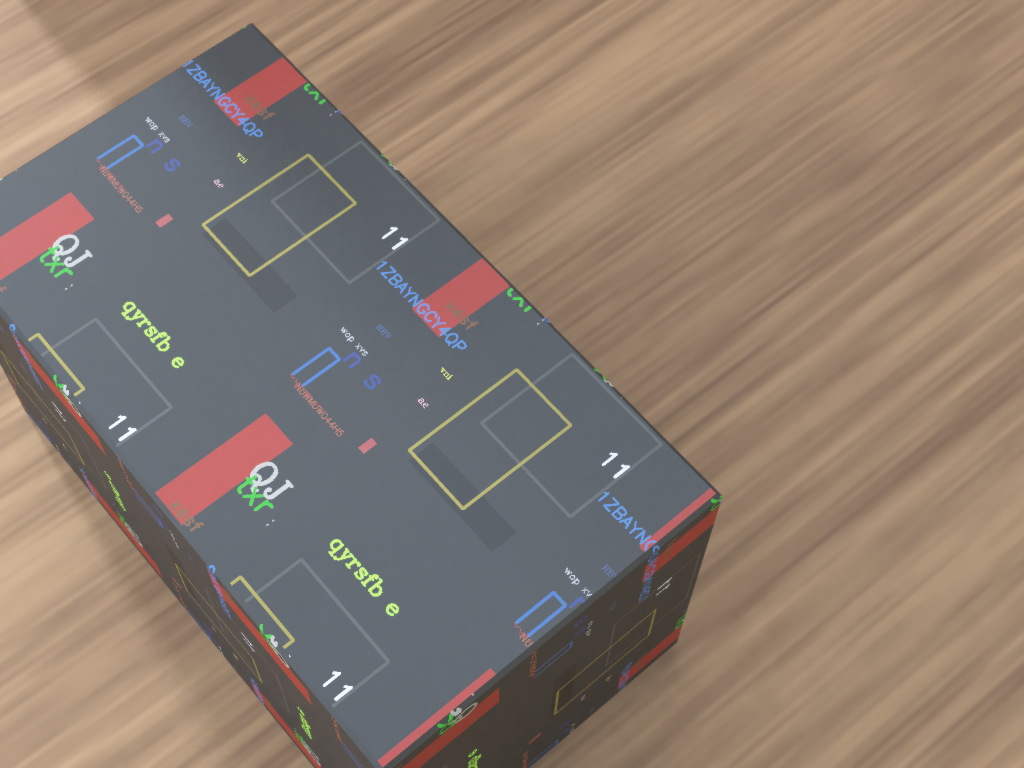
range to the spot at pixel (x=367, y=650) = 9.8 inches.
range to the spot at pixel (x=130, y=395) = 10.6 inches.
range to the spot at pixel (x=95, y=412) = 10.5 inches.
